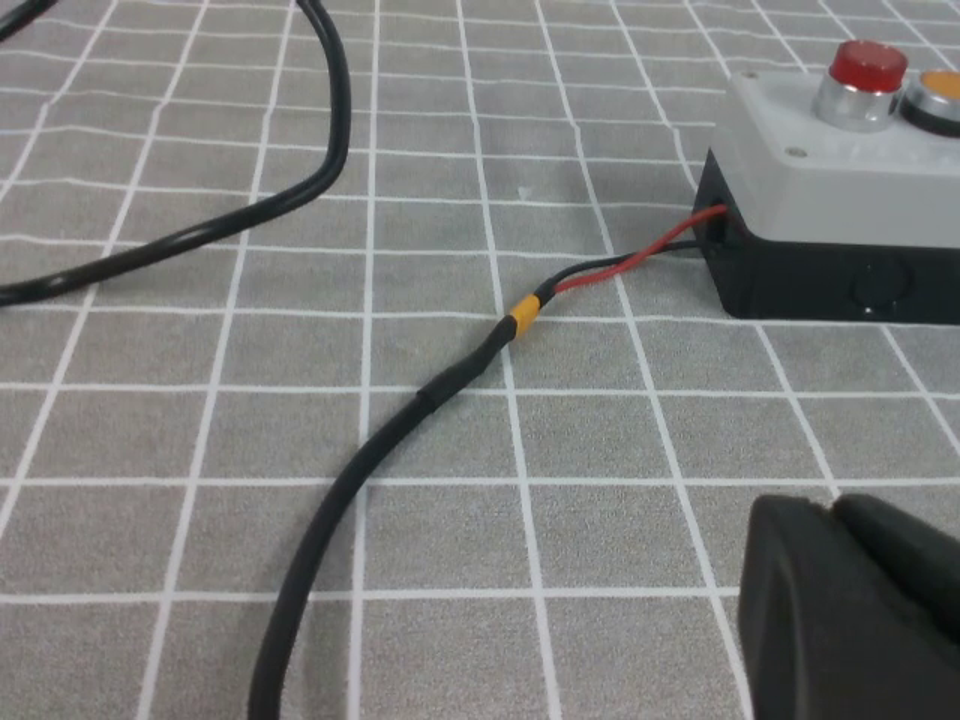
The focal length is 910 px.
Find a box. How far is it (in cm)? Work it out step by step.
Pixel: (840, 171)
Endpoints: (826, 72), (826, 320)
Size in the image = 320 - 72 = 248 px
True size ~ 8.9 cm
Depth = focal length * true size / size in the image = 910 * 8.9 / 248 = 32.7 cm
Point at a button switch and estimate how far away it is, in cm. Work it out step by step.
Pixel: (869, 68)
Endpoints: (845, 130), (878, 42)
Size in the image = sqrt((878 - 845)**2 + (130 - 42)**2) = 94 px
True size ~ 3.2 cm
Depth = focal length * true size / size in the image = 910 * 3.2 / 94 = 31.0 cm
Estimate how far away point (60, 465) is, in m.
0.27
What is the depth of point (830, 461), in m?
0.29
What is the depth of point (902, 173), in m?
0.30
